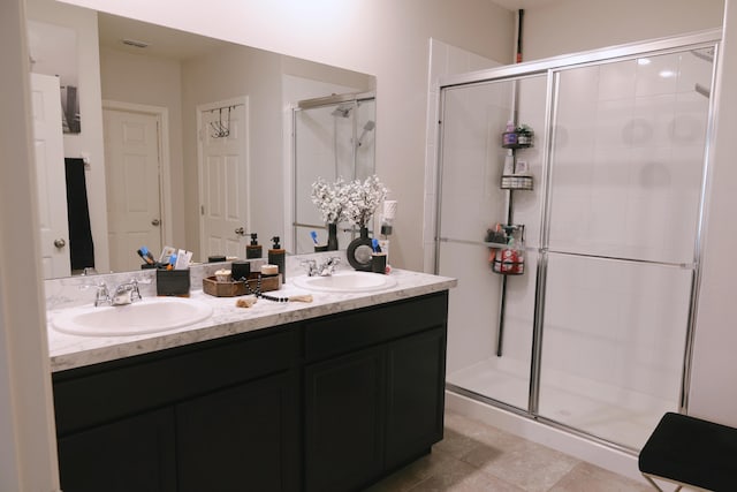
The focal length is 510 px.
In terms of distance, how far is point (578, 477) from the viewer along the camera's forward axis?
2367 mm

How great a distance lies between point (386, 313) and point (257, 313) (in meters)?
0.61

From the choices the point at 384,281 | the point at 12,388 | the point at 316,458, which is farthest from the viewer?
the point at 384,281

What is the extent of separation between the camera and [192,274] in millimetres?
2068

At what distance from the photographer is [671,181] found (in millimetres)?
2850

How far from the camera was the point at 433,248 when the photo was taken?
3139mm

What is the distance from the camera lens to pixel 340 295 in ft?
6.57

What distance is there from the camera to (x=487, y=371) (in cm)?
349

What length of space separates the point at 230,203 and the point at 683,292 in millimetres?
2522

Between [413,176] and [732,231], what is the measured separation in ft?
5.30

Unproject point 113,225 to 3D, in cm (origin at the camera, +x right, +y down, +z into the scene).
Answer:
(-94, -8, 188)

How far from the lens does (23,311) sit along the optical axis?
0.45 m

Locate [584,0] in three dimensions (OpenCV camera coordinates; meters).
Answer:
(1.37, -1.55, 3.21)

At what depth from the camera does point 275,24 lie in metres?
2.26

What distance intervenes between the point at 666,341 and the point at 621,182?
0.97 meters

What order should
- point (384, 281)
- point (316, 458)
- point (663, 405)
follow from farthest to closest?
point (663, 405) → point (384, 281) → point (316, 458)

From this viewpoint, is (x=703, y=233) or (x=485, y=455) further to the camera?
(x=485, y=455)

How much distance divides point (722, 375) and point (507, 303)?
1801 mm

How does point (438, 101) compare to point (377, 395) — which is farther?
point (438, 101)

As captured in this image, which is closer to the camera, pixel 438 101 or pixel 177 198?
pixel 177 198

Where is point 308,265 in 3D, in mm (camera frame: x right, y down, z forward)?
(-296, 96, 2482)

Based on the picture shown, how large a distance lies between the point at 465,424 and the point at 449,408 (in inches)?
7.8

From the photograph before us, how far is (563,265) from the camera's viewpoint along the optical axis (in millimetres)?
3318
